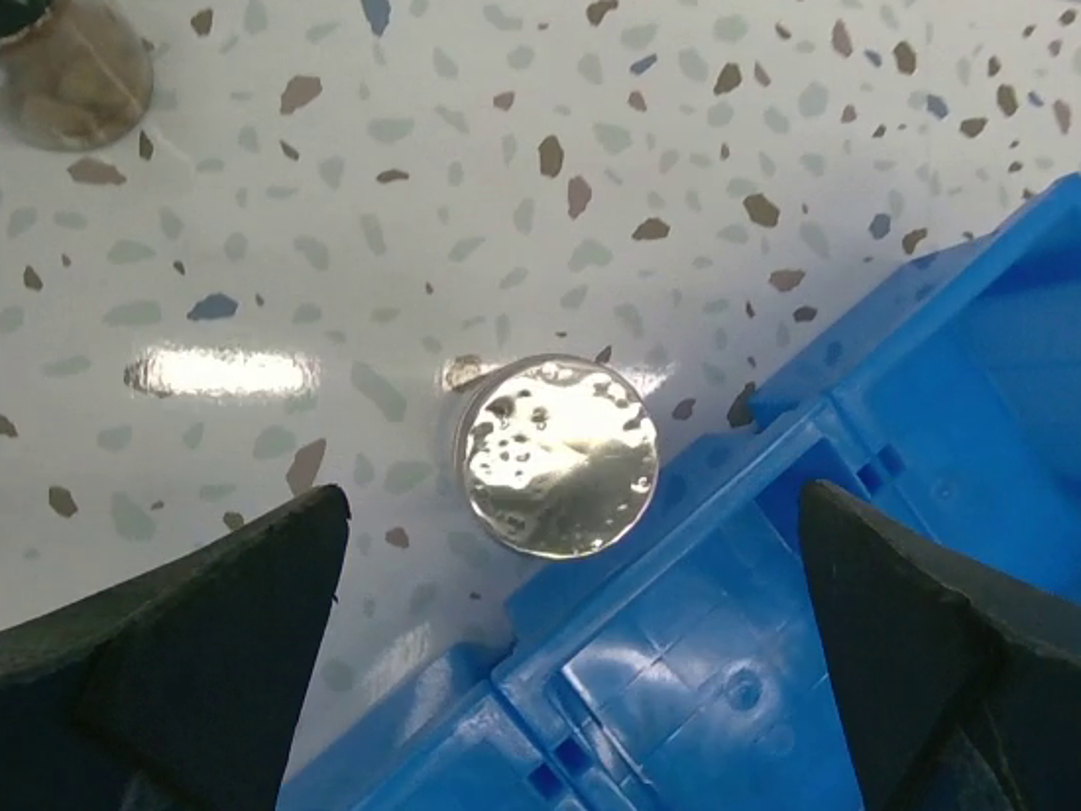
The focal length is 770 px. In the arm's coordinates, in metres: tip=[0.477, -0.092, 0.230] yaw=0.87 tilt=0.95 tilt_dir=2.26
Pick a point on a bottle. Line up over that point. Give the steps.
Bottle: pixel (63, 73)
Where the gripper would land: (524, 475)
Offset right in the image ≈ -0.154 m
Offset up in the image ≈ 0.138 m
Image right, in the arm's axes = (cos(yaw), sin(yaw)) = (cos(0.87), sin(0.87)) = (0.645, 0.764)
Image up, in the arm's axes = (-sin(yaw), cos(yaw)) = (-0.764, 0.645)
Move = offset right × image right + offset up × image up = -0.154 × (0.645, 0.764) + 0.138 × (-0.764, 0.645) = (-0.205, -0.029) m
New position = tip + move = (0.477, -0.092) + (-0.205, -0.029) = (0.272, -0.121) m
Length of the move = √((-0.205)² + (-0.029)²) = 0.207 m
Lined up to begin with (within 0.02 m)? 0.207 ≥ 0.02, so no
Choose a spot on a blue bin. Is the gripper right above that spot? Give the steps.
Blue bin: pixel (1011, 399)
Where the gripper would land: (524, 475)
Offset right in the image ≈ 0.290 m
Offset up in the image ≈ 0.031 m
Image right, in the arm's axes = (cos(yaw), sin(yaw)) = (cos(0.87), sin(0.87)) = (0.645, 0.764)
Image up, in the arm's axes = (-sin(yaw), cos(yaw)) = (-0.764, 0.645)
Move = offset right × image right + offset up × image up = 0.290 × (0.645, 0.764) + 0.031 × (-0.764, 0.645) = (0.163, 0.242) m
New position = tip + move = (0.477, -0.092) + (0.163, 0.242) = (0.640, 0.150) m
Length of the move = √(0.163² + 0.242²) = 0.292 m
Lined up (within 0.02 m)? 0.292 ≥ 0.02, so no
